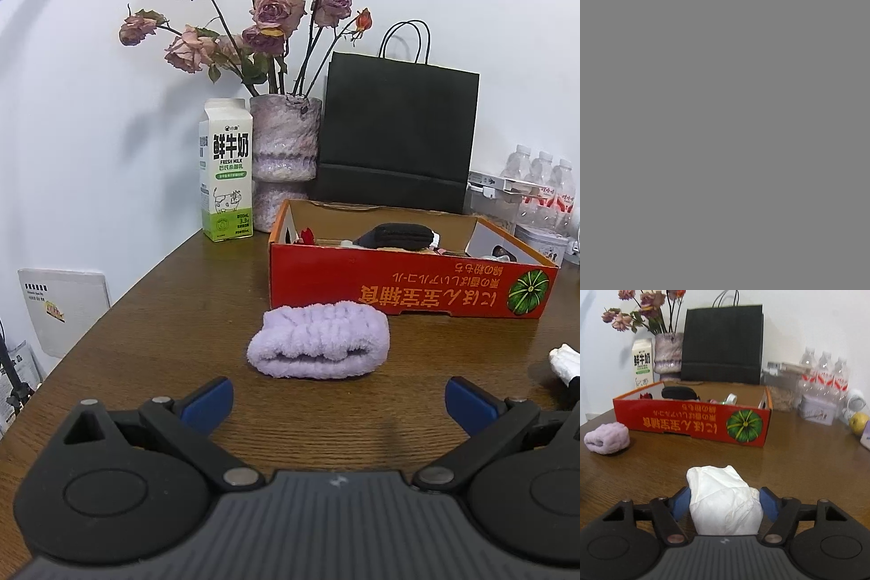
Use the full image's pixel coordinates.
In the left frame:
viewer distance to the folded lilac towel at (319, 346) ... 8.8 inches
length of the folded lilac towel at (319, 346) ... 3.9 inches
